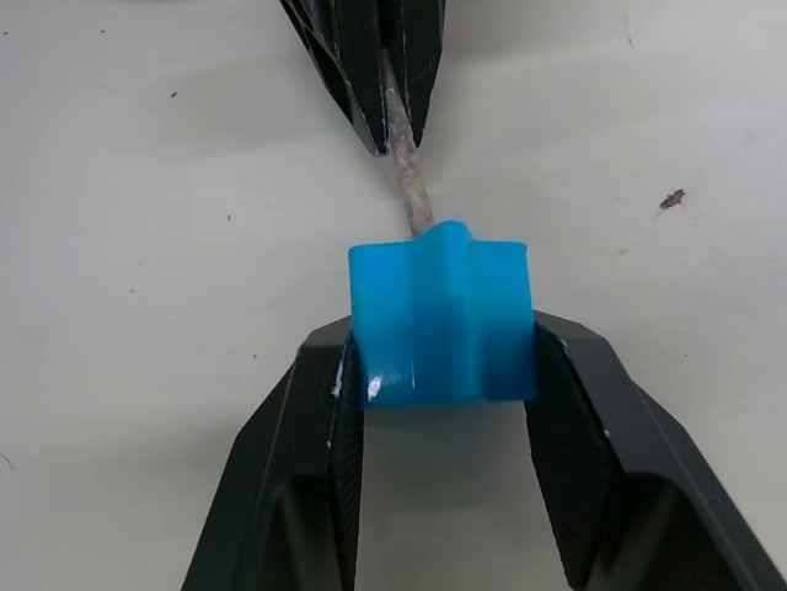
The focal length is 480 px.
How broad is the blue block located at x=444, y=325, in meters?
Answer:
0.031 m.
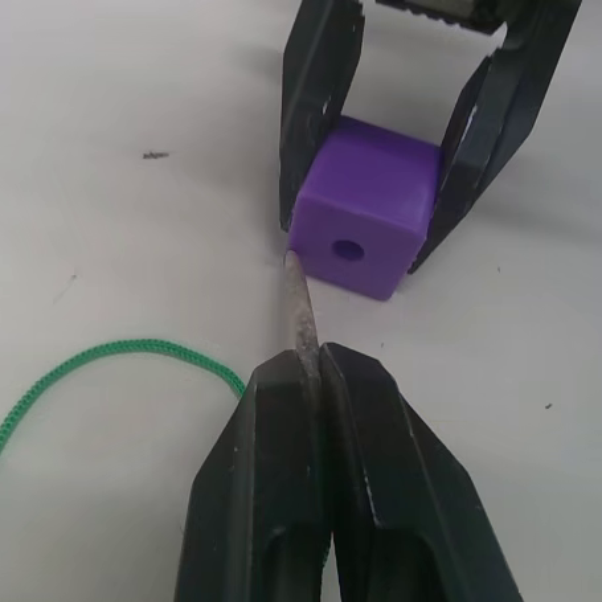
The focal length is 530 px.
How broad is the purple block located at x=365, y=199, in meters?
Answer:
0.030 m.
